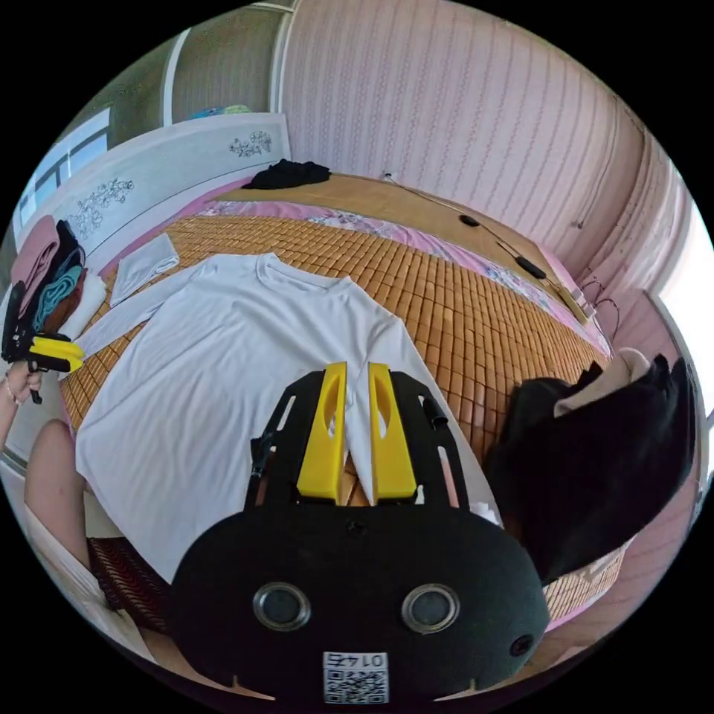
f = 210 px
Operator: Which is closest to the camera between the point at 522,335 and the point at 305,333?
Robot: point at 305,333
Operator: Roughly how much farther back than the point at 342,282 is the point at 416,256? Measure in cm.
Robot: 11.5
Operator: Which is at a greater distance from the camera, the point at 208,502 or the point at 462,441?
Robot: point at 462,441
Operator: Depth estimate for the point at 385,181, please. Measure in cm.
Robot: 107.3
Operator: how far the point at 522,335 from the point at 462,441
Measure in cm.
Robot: 33.7
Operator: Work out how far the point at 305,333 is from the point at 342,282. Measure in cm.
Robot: 14.0
